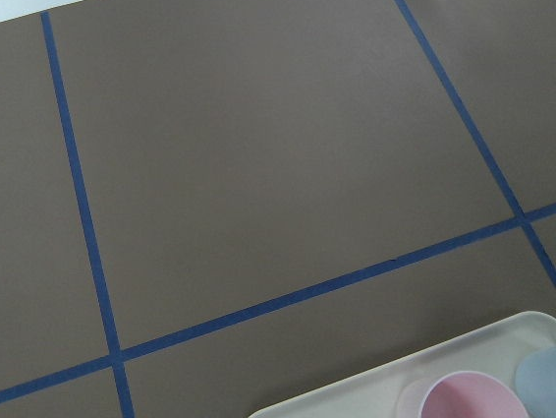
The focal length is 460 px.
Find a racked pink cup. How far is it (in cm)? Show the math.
Position in the image: (463, 393)
Endpoints: (401, 394), (515, 394)
Apparent span = 515 - 401 = 114 px
Real span ≈ 9.0 cm
Distance = focal length * real span / apparent span = 460 * 9.0 / 114 = 36.3 cm
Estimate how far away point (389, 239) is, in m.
0.43
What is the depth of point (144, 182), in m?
0.46
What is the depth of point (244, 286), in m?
0.42
